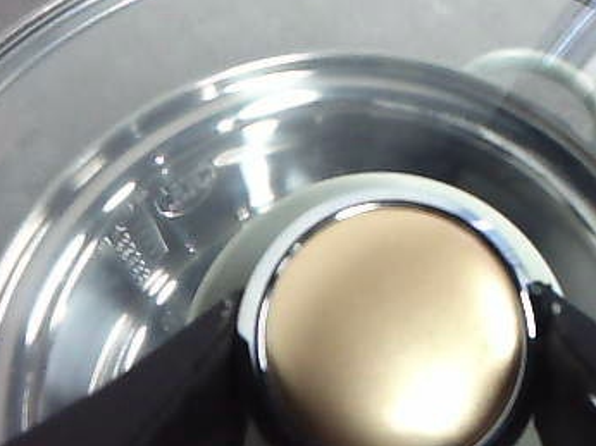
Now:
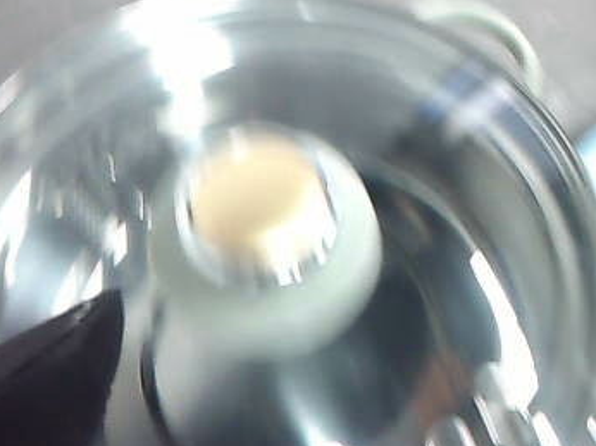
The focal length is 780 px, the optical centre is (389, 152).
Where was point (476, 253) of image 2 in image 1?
hidden
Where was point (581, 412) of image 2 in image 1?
out of view
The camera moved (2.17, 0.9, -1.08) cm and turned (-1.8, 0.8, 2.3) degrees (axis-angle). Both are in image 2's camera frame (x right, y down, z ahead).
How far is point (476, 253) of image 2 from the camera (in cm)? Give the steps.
Match in image 1: hidden, so can't triangulate
Depth ≈ 34.0 cm
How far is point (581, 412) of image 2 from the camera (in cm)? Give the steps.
Match in image 1: out of view, so can't triangulate
Depth ≈ 26.9 cm
